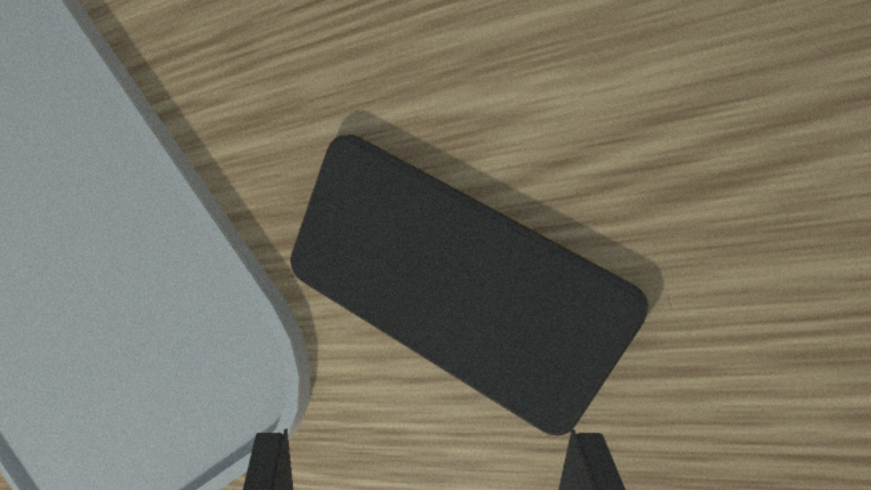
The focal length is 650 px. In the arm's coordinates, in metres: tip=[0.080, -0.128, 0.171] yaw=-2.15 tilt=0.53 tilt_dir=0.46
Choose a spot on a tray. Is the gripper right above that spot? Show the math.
Tray: at (81, 273)
Spot straight below the gripper: (564, 304)
Offset right in the picture ≈ -0.279 m
Offset up in the picture ≈ -0.020 m (measured parallel to the ground, though from here the point appears above the landing spot)
Picture right, in the arm's axes = (cos(yaw), sin(yaw)) = (cos(-2.15), sin(-2.15)) = (-0.547, -0.837)
Picture up, in the arm's axes = (-sin(yaw), cos(yaw)) = (0.837, -0.547)
Move = offset right * picture right + offset up * picture up = -0.279 * (-0.547, -0.837) + (-0.020) * (0.837, -0.547) = (0.136, 0.244) m
Goal = tip + move = (0.080, -0.128) + (0.136, 0.244) = (0.216, 0.116) m
Length of the move = sqrt(0.136^2 + 0.244^2) = 0.279 m
Lined up (within 0.02 m)? 0.279 >= 0.02, so no
